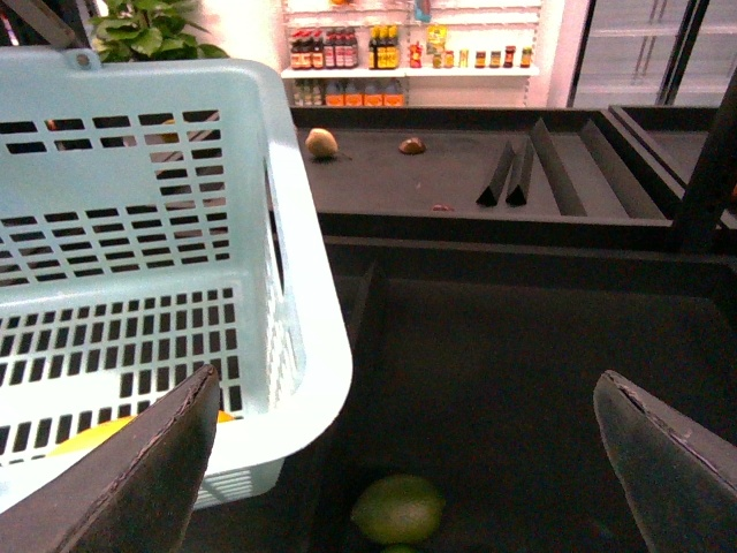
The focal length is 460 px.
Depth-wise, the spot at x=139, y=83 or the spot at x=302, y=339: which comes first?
The spot at x=302, y=339.
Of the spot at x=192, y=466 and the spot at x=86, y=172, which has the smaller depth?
The spot at x=192, y=466.
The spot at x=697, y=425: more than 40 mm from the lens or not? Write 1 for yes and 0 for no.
1
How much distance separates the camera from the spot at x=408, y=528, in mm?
Approx. 377 mm.
